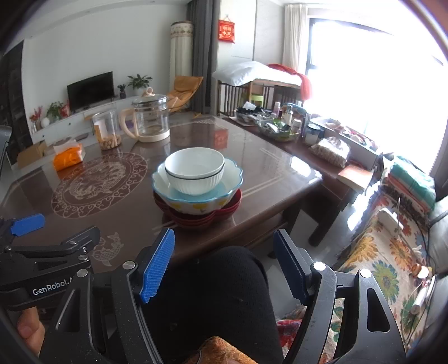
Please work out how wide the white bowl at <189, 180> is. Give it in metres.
0.100 m
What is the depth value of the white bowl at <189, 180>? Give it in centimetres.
It's about 28.0 cm away.
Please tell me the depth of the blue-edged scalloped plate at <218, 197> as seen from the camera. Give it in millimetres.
Around 276 mm.
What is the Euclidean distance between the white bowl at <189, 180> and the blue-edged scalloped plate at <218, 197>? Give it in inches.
About 2.2 in apart.
